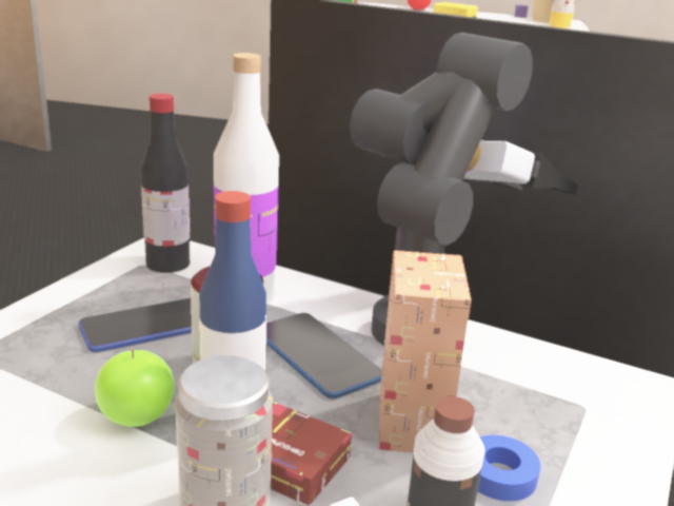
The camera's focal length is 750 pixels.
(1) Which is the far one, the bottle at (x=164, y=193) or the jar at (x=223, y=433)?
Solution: The bottle.
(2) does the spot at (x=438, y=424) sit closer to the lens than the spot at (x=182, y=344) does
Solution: Yes.
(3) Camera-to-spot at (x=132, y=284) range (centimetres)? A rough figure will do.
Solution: 98 centimeters.
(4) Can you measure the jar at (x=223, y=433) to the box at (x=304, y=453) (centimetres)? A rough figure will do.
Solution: 12 centimeters.
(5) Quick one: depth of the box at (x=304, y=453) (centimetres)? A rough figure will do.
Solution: 65 centimeters.
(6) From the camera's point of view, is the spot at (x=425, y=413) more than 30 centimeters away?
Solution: Yes.
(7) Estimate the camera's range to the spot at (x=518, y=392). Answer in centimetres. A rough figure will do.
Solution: 80 centimeters.
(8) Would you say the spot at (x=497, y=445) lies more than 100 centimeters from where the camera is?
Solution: No.
